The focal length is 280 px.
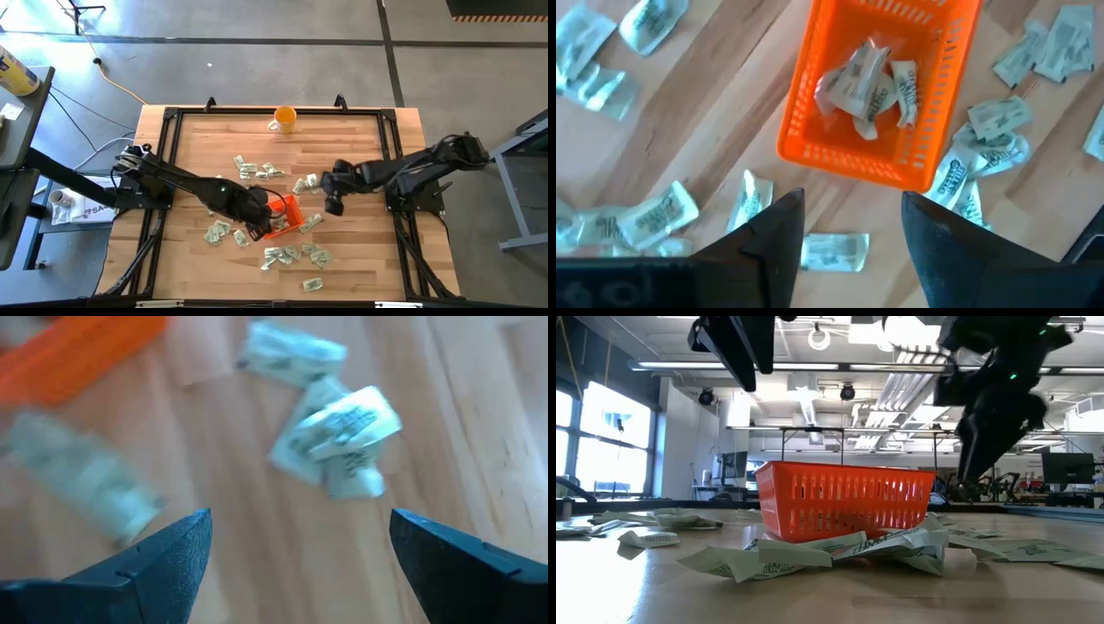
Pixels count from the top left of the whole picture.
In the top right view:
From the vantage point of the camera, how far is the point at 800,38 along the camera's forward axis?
0.239 metres

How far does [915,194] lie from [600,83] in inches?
10.16

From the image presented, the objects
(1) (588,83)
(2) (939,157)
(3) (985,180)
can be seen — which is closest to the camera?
(2) (939,157)

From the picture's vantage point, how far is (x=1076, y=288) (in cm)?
3.8

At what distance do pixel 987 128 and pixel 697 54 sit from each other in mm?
259

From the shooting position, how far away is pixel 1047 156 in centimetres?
26.8

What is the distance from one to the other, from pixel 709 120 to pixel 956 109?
0.724 ft

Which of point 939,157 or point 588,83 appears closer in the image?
point 939,157

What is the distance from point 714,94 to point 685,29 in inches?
2.26

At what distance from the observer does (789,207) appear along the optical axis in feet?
0.285

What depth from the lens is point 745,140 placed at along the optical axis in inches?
9.46

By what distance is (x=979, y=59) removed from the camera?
25.4 cm

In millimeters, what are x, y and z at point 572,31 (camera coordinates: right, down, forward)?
(-205, -99, 217)

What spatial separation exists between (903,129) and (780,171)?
0.379ft

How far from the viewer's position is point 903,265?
10.33 inches

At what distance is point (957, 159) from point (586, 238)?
328 mm

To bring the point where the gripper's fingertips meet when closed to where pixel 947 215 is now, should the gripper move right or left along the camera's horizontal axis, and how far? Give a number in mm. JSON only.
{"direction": "right", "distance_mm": 24}

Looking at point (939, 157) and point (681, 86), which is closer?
point (939, 157)

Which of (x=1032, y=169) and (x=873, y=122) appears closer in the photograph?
(x=873, y=122)

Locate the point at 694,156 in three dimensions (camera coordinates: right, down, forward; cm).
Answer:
(-11.8, 0.0, 23.7)

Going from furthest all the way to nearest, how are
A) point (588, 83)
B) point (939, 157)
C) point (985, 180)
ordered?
1. point (985, 180)
2. point (588, 83)
3. point (939, 157)

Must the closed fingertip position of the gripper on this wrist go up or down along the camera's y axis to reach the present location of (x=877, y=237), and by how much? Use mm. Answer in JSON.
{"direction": "down", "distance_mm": 56}

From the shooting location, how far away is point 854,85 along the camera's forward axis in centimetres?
22.5

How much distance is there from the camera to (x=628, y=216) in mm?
233

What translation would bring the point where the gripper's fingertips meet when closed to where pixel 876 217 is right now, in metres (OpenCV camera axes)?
(0.031, 0.037, 0.147)

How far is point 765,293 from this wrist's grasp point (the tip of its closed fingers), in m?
0.054

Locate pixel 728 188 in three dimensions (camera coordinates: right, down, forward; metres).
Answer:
(-0.090, 0.028, 0.242)
